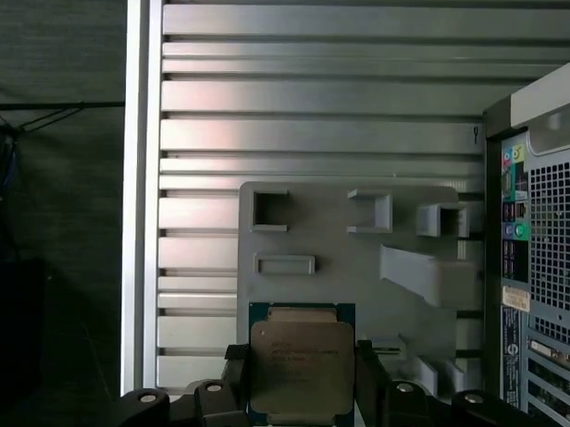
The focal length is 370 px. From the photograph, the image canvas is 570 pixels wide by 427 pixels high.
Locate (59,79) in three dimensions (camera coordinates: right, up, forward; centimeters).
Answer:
(-77.8, 46.5, 124.4)

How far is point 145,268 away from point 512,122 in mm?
366

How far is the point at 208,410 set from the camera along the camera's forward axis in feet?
0.314

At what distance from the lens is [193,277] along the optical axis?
0.368m

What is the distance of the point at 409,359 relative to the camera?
36.1 centimetres

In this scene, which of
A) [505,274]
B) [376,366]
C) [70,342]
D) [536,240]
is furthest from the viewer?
[70,342]

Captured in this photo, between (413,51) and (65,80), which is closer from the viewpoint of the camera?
(413,51)

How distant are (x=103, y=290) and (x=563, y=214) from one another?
1262mm

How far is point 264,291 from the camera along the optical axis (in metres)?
0.359

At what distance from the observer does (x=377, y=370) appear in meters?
0.130

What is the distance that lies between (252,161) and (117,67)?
1118 millimetres

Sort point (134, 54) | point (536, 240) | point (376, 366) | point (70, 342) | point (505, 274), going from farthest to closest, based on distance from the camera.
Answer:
1. point (70, 342)
2. point (134, 54)
3. point (505, 274)
4. point (536, 240)
5. point (376, 366)

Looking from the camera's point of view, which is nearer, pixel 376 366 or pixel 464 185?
pixel 376 366

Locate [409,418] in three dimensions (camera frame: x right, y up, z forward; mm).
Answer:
(32, -53, 94)

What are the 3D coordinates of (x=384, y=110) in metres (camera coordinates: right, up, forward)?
(0.101, 0.105, 0.375)

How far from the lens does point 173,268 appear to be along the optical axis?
371mm

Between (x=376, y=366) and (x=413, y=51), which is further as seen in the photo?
(x=413, y=51)

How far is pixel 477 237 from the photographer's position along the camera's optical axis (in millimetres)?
372

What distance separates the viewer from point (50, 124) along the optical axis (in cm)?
122.1

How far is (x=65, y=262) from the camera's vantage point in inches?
47.57

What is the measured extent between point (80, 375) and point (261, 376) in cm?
133.4

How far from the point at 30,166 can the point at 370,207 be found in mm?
1285

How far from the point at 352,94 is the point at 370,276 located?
0.606 ft
